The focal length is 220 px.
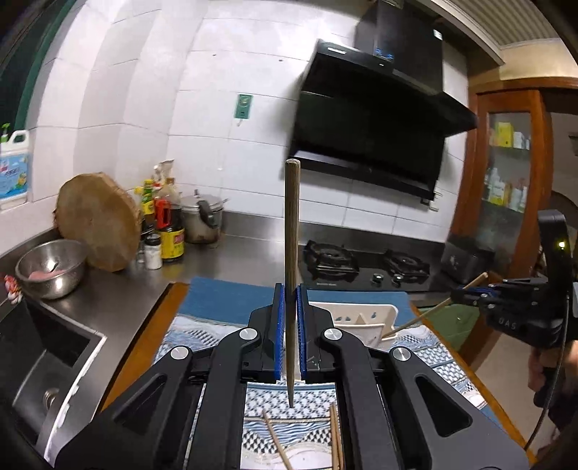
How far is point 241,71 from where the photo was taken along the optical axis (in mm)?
877

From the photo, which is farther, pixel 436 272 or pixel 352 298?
pixel 436 272

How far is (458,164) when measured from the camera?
3.779 ft

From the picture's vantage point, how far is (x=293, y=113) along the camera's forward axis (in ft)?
3.210

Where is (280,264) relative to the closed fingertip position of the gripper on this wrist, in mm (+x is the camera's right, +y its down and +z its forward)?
(-44, 86, 745)

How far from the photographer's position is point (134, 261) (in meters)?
0.637

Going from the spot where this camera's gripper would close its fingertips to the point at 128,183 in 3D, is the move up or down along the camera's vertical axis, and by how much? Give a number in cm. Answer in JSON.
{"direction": "up", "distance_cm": 22.3}

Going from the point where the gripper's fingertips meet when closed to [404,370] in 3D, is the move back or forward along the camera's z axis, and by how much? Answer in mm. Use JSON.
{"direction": "back", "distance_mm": 75}

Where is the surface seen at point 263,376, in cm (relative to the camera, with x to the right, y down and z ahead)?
(-1.0, 4.9, 6.5)

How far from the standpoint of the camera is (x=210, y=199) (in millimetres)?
914

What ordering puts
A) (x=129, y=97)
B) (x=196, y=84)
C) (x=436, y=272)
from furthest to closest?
(x=436, y=272) → (x=196, y=84) → (x=129, y=97)

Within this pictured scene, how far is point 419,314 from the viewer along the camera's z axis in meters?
0.609

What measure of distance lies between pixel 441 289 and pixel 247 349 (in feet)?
3.575

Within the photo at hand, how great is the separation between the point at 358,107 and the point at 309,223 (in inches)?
25.06

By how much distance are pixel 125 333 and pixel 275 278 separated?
0.512m

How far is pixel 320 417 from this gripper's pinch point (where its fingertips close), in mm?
299

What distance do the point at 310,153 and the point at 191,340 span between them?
3.005 ft

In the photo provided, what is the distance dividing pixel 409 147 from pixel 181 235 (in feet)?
3.789

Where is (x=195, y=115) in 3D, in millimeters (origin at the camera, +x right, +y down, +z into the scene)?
(-477, -588, 918)

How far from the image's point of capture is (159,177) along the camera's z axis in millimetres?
877

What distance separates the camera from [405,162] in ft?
3.404

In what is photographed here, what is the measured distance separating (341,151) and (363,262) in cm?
54.2

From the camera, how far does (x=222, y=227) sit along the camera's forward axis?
1081mm

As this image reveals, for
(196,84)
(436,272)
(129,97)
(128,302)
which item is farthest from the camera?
(436,272)

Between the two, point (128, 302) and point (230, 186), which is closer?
point (128, 302)

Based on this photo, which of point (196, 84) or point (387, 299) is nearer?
point (387, 299)

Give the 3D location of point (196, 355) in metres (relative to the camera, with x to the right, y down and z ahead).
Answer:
(-0.036, 0.046, 0.069)
